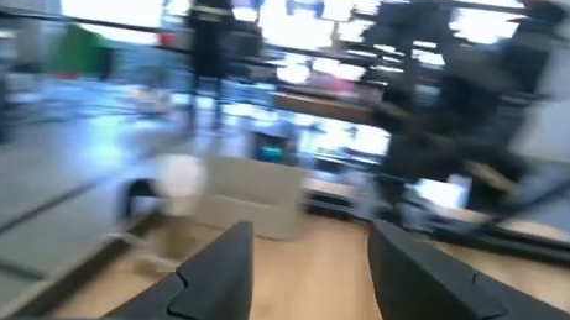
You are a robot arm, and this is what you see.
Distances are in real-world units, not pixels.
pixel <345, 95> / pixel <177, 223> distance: 172.4 centimetres
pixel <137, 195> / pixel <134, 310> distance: 65.6 centimetres
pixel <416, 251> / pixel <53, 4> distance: 478.3 centimetres
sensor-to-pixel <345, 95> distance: 211.4 centimetres
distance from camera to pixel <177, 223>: 50.4 centimetres
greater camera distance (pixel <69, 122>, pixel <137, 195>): Pixel <69, 122>
